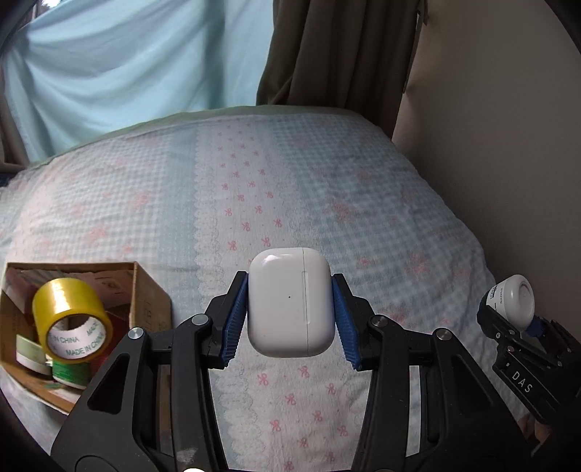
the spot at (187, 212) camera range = 32.4 cm
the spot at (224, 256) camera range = 28.5 cm
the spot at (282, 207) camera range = 34.7 cm
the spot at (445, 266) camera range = 29.8 cm
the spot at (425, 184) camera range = 45.2 cm
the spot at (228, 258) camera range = 28.5 cm
